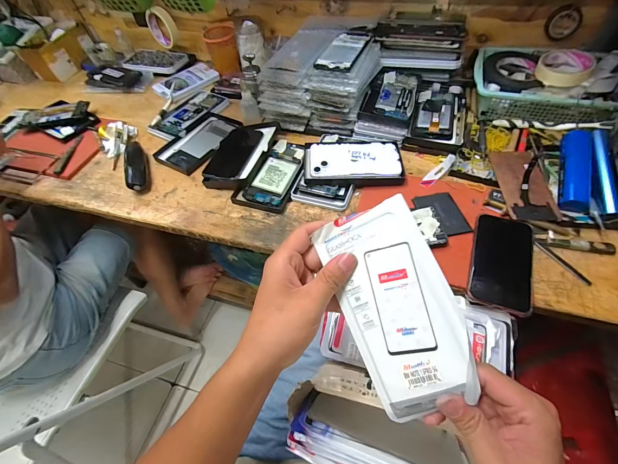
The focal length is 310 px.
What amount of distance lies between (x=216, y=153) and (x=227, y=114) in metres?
0.14

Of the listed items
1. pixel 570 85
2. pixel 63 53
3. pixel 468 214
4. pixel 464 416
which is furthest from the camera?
pixel 63 53

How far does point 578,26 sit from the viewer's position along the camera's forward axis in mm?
562

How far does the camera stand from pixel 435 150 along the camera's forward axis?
56.5 cm

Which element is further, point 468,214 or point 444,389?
point 468,214

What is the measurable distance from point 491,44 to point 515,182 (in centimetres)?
35.2

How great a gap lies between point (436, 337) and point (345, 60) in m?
0.50

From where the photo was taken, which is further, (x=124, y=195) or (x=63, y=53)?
(x=63, y=53)

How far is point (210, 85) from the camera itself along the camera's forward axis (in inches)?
30.11

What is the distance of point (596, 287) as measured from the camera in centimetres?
40.3

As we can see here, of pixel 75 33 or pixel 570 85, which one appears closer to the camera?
pixel 570 85

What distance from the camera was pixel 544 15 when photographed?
1.898ft

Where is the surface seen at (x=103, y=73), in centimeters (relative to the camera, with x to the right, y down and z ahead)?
(-53.2, -41.1, 80.1)

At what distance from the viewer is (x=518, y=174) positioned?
1.640ft

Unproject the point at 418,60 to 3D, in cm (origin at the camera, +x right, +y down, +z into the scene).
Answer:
(22.5, -35.4, 63.6)

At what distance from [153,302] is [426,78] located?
1.16 metres

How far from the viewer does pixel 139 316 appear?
1.14 metres

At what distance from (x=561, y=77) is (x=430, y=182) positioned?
1.050ft

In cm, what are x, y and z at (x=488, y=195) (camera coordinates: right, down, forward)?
(28.8, -5.9, 49.5)

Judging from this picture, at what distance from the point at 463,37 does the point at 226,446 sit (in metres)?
0.77

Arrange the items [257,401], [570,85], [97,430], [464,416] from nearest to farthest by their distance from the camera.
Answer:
[464,416] → [257,401] → [570,85] → [97,430]

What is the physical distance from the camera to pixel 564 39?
0.60 metres

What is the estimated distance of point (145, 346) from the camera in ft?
3.58
